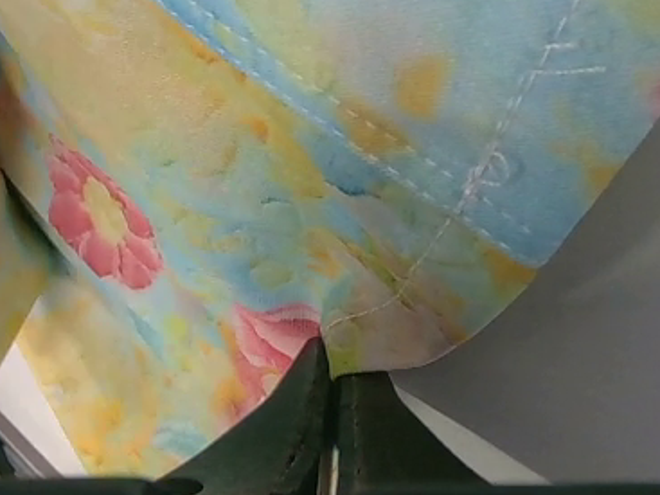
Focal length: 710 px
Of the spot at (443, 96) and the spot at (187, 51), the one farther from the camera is the spot at (187, 51).
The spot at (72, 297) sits twenty-two centimetres from the camera.
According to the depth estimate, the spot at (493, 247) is ten centimetres from the camera.
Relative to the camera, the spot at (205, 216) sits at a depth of thirteen centimetres.
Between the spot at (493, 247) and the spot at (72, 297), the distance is sixteen centimetres.
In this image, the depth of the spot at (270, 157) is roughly eleven centimetres.
